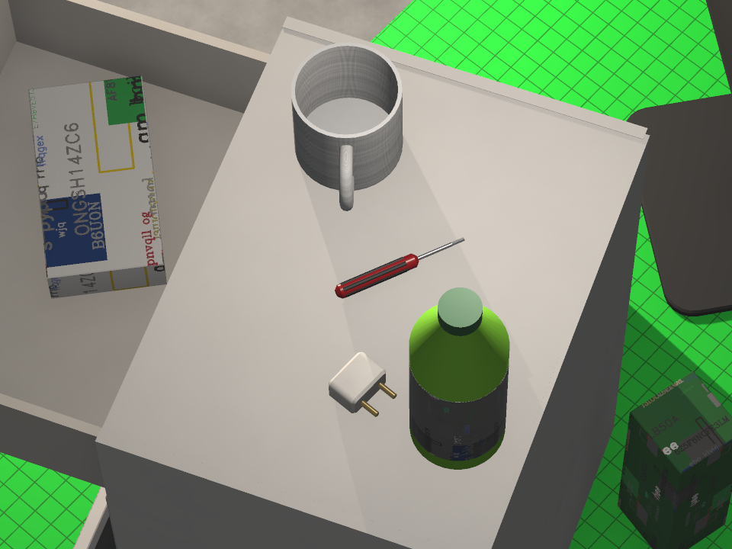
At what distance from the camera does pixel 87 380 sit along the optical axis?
2.49 metres

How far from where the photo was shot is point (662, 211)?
298.7 centimetres

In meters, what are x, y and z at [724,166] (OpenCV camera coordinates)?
(0.332, -0.100, 3.008)

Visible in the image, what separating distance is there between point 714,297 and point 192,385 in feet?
2.45

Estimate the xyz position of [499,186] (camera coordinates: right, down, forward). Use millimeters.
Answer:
(99, -66, 2418)

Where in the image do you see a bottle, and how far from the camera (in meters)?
(458, 381), 2.192 meters

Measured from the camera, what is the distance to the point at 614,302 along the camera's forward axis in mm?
2570

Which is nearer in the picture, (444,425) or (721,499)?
(444,425)

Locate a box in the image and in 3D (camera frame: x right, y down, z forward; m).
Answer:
[96, 187], at (-0.210, -0.067, 2.525)

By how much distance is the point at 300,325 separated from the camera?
2.37 m

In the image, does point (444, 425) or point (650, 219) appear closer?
point (444, 425)

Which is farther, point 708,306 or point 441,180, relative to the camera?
point 708,306

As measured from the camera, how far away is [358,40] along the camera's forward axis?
2.48 metres

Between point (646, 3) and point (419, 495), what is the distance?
931 mm

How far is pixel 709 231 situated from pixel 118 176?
0.68 m

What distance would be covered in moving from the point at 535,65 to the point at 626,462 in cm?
47.2

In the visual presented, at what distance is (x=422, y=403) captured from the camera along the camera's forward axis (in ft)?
7.35

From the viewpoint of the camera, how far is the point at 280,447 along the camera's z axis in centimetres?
232.2

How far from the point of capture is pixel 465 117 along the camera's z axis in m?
2.45
